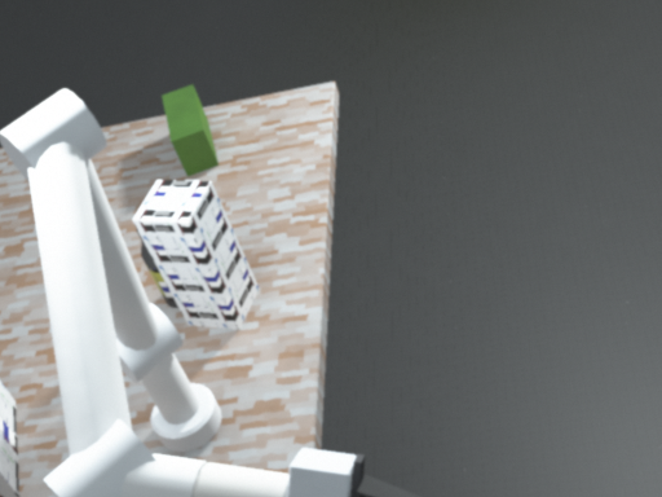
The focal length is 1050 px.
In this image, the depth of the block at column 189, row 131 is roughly 5.3 feet.
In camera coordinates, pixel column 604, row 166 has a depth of 8.6 feet.
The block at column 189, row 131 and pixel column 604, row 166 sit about 4.5 feet from each other.
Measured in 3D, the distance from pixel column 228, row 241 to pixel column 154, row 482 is 2.1 feet.
